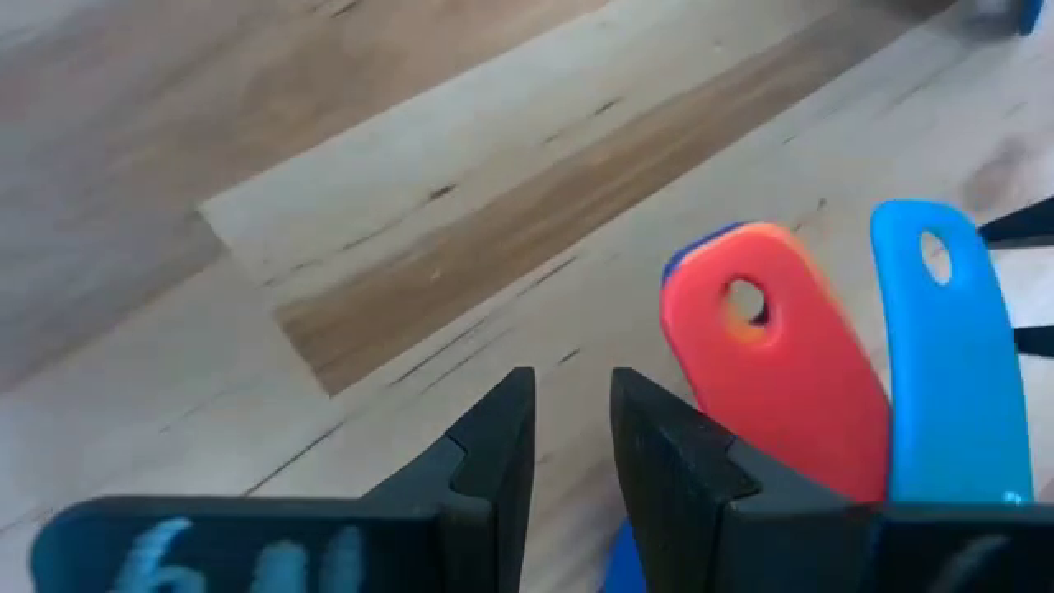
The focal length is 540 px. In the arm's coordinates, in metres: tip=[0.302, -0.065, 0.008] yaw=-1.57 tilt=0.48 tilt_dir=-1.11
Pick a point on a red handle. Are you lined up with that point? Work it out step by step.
Red handle: pixel (783, 371)
Spot straight below the gripper: (535, 368)
Offset right in the picture ≈ 0.019 m
Offset up in the picture ≈ 0.010 m
Picture right, in the arm's axes = (cos(yaw), sin(yaw)) = (cos(-1.57), sin(-1.57)) = (0.001, -1.000)
Picture up, in the arm's axes = (-sin(yaw), cos(yaw)) = (1.000, 0.001)
Move = offset right * picture right + offset up * picture up = 0.019 * (0.001, -1.000) + 0.010 * (1.000, 0.001) = (0.010, -0.019) m
Target = tip + move = (0.302, -0.065) + (0.010, -0.019) = (0.312, -0.084) m
Distance to move = sqrt(0.010^2 + (-0.019)^2) = 0.021 m
Lined up (within 0.02 m)? 0.021 >= 0.02, so no
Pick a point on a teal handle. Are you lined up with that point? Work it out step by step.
Teal handle: pixel (942, 353)
Spot straight below the gripper: (535, 368)
Offset right in the picture ≈ 0.051 m
Offset up in the picture ≈ 0.011 m
Picture right, in the arm's axes = (cos(yaw), sin(yaw)) = (cos(-1.57), sin(-1.57)) = (0.001, -1.000)
Picture up, in the arm's axes = (-sin(yaw), cos(yaw)) = (1.000, 0.001)
Move = offset right * picture right + offset up * picture up = 0.051 * (0.001, -1.000) + 0.011 * (1.000, 0.001) = (0.011, -0.051) m
Target = tip + move = (0.302, -0.065) + (0.011, -0.051) = (0.313, -0.116) m
Distance to move = sqrt(0.011^2 + (-0.051)^2) = 0.052 m
Lined up (within 0.02 m)? 0.052 >= 0.02, so no
